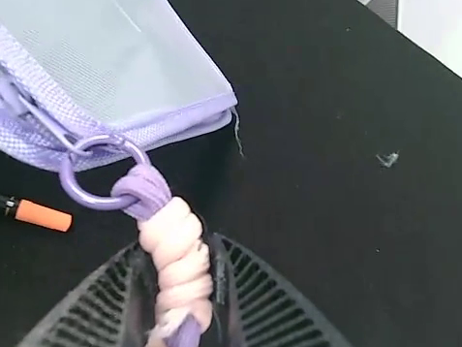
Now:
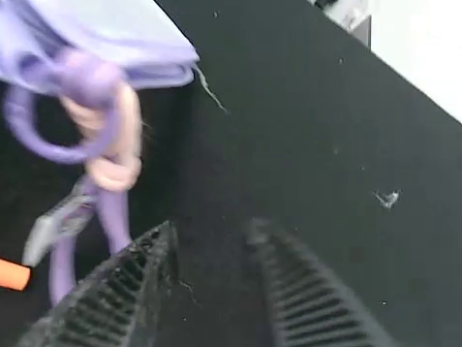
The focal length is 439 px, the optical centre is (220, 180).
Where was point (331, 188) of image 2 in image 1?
[331, 144]
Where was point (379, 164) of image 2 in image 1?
[379, 121]
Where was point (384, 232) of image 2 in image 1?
[379, 183]
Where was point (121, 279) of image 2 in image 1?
on the gripper
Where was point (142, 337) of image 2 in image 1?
on the gripper
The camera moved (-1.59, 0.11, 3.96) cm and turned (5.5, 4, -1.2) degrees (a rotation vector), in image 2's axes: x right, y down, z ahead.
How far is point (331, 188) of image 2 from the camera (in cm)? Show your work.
In image 1: (331, 144)
Lens distortion: small
Corrected for the turn = (331, 144) rotated by (-5.5, -4, 1.2) degrees = (299, 188)
Parallax in x = 299 - 331 = -32 px
Pixels from centre = 299 - 220 = 79 px
Depth = (focal length * move right - pixels from centre * move ahead) / parallax = (439 * (-1.59) - 79 * 3.96) / (-32) = (-698.01 - 312.84) / (-32) = -1010.85 / (-32) = 31.6 cm
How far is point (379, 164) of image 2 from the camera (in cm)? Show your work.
In image 1: (379, 121)
Lens distortion: small
Corrected for the turn = (379, 121) rotated by (-5.5, -4, 1.2) degrees = (345, 167)
Parallax in x = 345 - 379 = -34 px
Pixels from centre = 345 - 220 = 125 px
Depth = (focal length * move right - pixels from centre * move ahead) / parallax = (439 * (-1.59) - 125 * 3.96) / (-34) = (-698.01 - 495) / (-34) = -1193.01 / (-34) = 35.1 cm
